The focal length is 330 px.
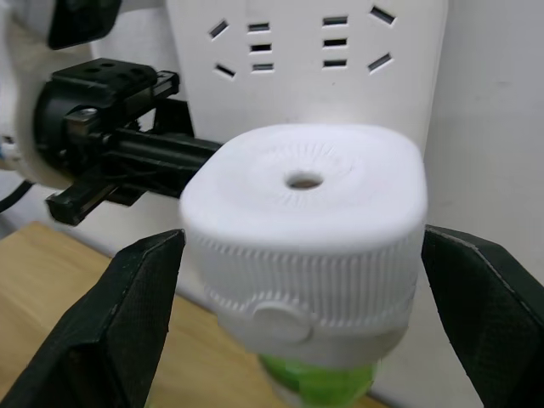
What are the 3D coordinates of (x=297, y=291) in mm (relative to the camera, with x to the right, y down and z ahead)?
(6, 20, 73)

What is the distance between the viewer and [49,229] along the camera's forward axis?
49.4cm

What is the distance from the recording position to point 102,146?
0.13 metres

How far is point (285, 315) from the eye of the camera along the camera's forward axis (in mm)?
77

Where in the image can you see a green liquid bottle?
(319, 383)

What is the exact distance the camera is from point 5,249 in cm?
46.4

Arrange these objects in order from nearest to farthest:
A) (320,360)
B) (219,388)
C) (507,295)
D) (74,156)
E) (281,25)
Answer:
(507,295) → (320,360) → (281,25) → (74,156) → (219,388)

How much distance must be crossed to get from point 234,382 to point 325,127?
10.96 inches

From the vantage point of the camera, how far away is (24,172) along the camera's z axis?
14.1 centimetres

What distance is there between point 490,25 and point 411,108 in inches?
1.91

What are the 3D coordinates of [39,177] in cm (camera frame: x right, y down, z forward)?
(-10.0, -1.1, 14.1)

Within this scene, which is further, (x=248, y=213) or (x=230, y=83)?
(x=230, y=83)

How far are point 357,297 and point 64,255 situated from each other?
18.88 inches

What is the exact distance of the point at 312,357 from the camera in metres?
0.08

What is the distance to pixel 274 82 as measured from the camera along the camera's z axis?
0.12 m

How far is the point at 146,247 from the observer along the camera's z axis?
0.254ft

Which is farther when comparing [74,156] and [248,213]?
[74,156]

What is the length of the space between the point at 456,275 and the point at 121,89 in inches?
5.24
